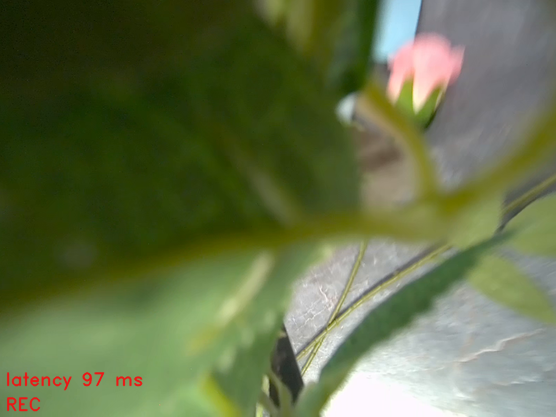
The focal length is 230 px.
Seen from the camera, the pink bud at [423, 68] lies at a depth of 23 cm.
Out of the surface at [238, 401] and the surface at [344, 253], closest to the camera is the surface at [238, 401].
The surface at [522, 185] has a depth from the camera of 19 cm.
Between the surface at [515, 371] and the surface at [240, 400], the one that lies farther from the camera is the surface at [515, 371].
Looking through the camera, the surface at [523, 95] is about 19 cm away.
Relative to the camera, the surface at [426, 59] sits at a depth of 23 cm.
